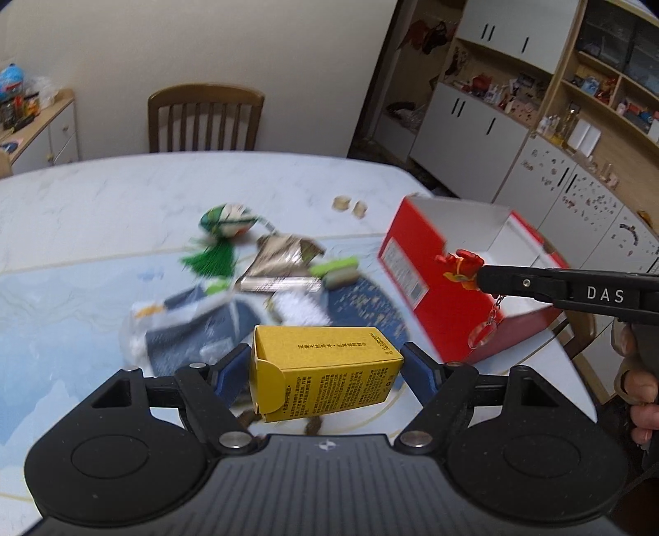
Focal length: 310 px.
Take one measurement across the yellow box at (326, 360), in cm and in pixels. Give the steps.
Real size ≈ 4.1 cm
Edge pixels: (326, 326), (326, 414)
Size in the image = 414 − 326 = 88 px
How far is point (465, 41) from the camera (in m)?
1.83
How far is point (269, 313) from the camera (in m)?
0.34
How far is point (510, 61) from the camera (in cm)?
166.3
